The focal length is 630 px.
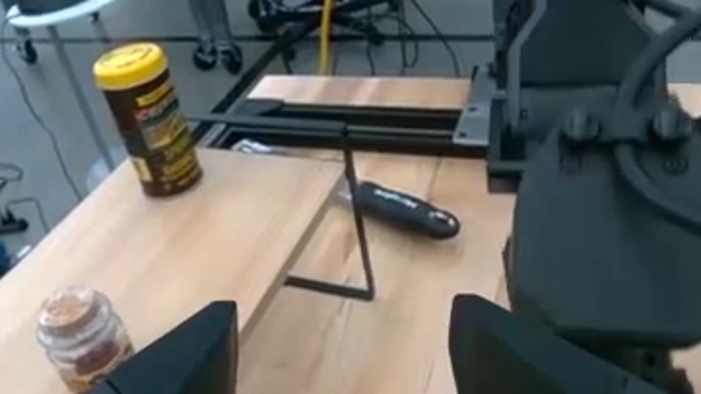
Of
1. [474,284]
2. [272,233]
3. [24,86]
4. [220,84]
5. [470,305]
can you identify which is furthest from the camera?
[24,86]

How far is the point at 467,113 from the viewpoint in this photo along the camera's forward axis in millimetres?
767

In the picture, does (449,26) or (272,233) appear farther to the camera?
(449,26)

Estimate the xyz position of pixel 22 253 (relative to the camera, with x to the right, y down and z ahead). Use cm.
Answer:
(-105.0, 17.9, 191.5)

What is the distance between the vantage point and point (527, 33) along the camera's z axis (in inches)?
11.59

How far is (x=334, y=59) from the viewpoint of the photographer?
105.19 inches

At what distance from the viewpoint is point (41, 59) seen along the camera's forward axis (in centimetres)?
325.7

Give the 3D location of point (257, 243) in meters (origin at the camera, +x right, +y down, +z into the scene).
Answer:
(-0.064, 0.032, 0.422)

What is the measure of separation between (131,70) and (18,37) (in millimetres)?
3545

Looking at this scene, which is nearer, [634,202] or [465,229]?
[634,202]

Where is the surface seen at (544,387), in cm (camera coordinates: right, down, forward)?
(2.3, 2.2, 7.5)

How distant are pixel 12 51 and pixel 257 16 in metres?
1.53

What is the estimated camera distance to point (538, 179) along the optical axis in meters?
0.19

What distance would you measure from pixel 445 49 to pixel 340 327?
2195 millimetres

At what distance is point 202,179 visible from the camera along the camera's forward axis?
1.614 ft

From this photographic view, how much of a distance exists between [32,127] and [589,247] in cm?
286.7

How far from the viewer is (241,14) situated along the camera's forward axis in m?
3.09

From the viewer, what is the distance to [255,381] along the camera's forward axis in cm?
51.3

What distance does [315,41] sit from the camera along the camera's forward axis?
285.6 cm

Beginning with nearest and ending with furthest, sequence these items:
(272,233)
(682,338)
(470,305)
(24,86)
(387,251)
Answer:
(470,305) → (682,338) → (272,233) → (387,251) → (24,86)

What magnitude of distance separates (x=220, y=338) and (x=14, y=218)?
227.9cm

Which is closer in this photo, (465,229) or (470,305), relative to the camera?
(470,305)

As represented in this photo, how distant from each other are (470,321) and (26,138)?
2.84 metres
